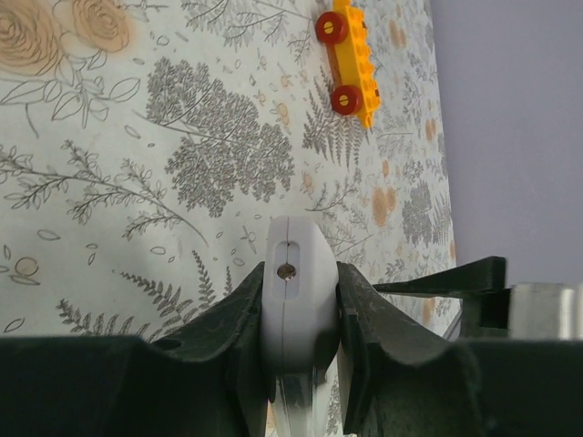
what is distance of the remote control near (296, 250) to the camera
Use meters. ~0.109 meters.
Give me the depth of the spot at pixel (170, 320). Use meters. ~0.204 meters.
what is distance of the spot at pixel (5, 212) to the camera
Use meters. ~0.149 meters.
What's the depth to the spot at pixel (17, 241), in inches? ~6.0 inches.
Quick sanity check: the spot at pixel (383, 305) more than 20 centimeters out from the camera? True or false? False.
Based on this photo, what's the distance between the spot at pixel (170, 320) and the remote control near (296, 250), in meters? ~0.122 meters.
